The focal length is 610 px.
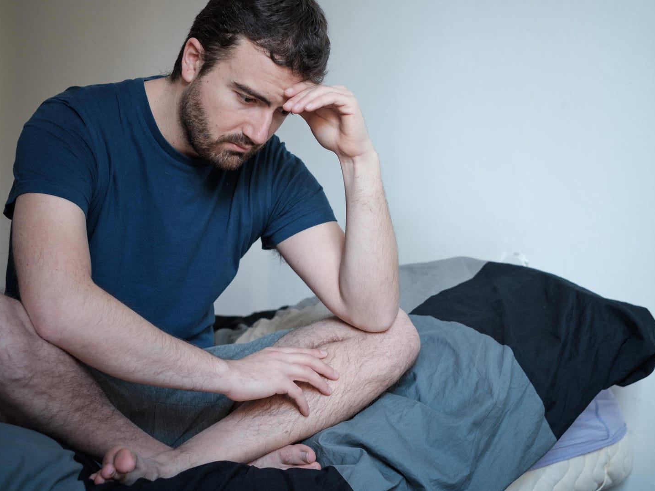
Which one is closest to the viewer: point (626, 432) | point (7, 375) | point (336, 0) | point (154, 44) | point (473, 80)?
point (7, 375)

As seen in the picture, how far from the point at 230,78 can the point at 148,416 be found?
630 mm

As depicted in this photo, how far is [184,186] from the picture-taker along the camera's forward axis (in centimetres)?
122

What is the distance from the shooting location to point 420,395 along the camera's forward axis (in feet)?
3.70

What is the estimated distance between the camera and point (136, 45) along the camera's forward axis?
3044mm

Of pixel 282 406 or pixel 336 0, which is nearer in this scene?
pixel 282 406

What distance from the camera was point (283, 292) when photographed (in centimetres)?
250

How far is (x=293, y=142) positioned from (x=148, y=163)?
1.31m

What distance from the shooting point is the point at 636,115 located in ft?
4.82

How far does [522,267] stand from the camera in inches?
59.6

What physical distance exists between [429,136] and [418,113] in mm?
92

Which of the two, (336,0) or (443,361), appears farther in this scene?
(336,0)

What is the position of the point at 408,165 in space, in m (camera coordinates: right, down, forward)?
(0.27, -0.26, 1.99)

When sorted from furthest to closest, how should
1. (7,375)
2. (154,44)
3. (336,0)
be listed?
(154,44), (336,0), (7,375)

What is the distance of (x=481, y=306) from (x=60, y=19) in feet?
10.3

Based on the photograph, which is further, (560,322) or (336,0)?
(336,0)

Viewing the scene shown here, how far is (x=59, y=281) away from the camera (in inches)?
35.0

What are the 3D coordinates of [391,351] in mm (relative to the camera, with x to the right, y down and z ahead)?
(117, 195, 1113)

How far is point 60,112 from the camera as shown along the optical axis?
109 centimetres

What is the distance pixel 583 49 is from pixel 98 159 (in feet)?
4.03

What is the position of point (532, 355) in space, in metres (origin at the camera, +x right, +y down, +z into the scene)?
(0.42, 0.22, 1.22)

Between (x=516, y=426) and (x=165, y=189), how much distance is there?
80 cm

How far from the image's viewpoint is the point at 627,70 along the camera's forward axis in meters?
1.48
